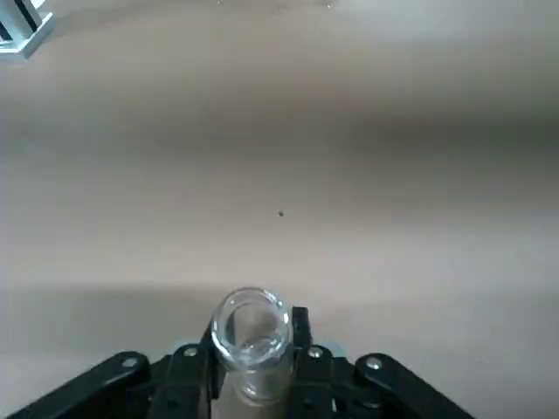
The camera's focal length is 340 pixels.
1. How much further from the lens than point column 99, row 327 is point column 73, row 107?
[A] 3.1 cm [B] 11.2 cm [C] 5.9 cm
B
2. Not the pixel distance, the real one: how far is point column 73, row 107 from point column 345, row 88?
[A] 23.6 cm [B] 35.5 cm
A
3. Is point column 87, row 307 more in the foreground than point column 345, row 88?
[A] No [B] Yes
B
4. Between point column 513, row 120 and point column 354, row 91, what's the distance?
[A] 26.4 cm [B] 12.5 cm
B
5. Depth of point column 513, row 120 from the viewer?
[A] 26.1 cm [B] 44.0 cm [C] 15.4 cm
A
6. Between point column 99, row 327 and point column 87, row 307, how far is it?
1.5 cm
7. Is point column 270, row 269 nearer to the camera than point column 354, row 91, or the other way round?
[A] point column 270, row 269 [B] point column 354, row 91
A
